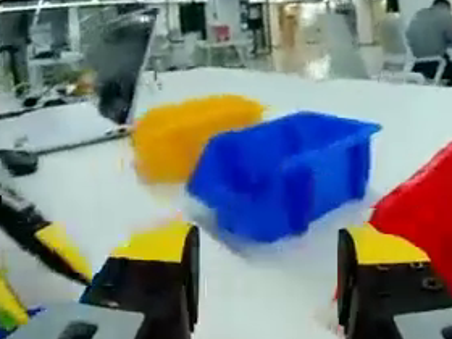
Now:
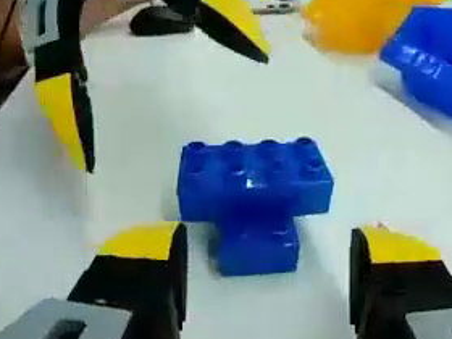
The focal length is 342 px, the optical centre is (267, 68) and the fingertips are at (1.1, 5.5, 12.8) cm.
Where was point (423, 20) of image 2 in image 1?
[225, 147]
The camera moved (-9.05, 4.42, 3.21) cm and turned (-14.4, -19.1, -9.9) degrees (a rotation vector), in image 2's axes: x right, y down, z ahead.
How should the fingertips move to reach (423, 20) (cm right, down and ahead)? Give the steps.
Match in image 1: (225, 147)
Lens distortion: too large to triangulate
Estimated depth ≈ 32.2 cm
Right of the camera ≈ 16.0 cm
Down from the camera ≈ -5.0 cm
From the fingertips = (right, down, depth) - fingertips = (16.0, -5.0, 32.2) - (1.1, 5.5, 12.8) = (14.9, -10.5, 19.4) cm
Between the fingers? no
